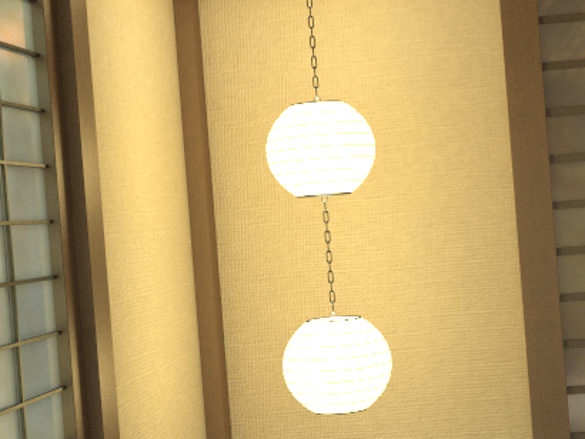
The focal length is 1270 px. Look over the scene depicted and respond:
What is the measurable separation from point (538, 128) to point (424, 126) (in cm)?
43

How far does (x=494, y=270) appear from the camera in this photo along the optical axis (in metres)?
4.76

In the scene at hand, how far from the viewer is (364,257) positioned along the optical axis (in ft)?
15.9

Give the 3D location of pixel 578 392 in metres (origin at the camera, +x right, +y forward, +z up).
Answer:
(1.11, 4.84, -0.67)

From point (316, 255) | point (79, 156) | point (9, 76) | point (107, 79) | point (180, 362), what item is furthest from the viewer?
point (316, 255)

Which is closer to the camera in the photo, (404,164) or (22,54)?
(22,54)

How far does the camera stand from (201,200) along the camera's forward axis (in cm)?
485

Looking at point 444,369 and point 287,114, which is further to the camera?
point 444,369

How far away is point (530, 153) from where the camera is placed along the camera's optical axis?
185 inches

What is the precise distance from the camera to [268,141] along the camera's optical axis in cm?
414

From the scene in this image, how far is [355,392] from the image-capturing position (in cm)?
404

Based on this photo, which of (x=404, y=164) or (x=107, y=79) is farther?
(x=404, y=164)

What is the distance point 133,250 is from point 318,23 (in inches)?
50.5

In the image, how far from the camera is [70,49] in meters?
3.57

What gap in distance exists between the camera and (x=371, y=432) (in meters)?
4.85

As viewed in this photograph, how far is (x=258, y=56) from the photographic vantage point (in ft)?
16.1

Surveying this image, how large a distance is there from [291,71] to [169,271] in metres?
0.94

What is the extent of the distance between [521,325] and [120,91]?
1749 mm

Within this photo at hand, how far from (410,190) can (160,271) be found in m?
1.03

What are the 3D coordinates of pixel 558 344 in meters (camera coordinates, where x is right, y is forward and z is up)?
(1.00, 4.68, -0.47)

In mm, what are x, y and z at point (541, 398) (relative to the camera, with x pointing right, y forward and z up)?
(933, 4689, -672)

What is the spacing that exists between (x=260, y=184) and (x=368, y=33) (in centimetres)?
72

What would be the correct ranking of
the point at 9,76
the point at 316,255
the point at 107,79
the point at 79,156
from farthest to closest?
the point at 316,255
the point at 107,79
the point at 79,156
the point at 9,76
